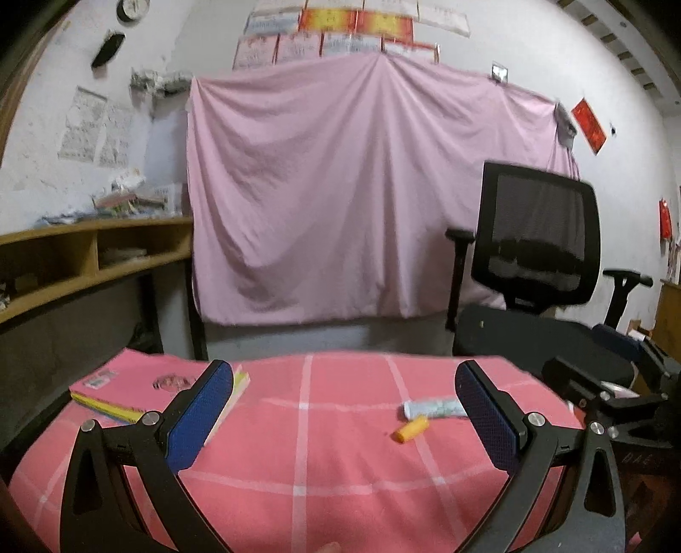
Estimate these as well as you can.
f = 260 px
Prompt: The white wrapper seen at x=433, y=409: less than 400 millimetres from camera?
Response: Yes

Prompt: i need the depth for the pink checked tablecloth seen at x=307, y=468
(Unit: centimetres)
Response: 16.8 centimetres

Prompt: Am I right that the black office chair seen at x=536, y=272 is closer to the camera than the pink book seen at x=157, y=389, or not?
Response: No

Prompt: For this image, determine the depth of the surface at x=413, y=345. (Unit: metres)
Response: 1.099 metres

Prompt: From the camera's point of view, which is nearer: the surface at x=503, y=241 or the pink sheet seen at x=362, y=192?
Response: The surface at x=503, y=241

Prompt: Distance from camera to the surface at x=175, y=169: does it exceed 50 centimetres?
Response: Yes

